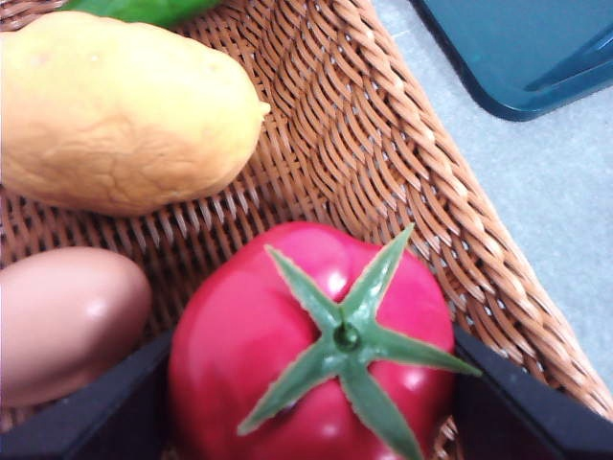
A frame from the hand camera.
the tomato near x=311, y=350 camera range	9 centimetres
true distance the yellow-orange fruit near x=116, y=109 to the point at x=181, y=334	7 centimetres
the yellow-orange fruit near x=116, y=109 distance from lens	13 centimetres
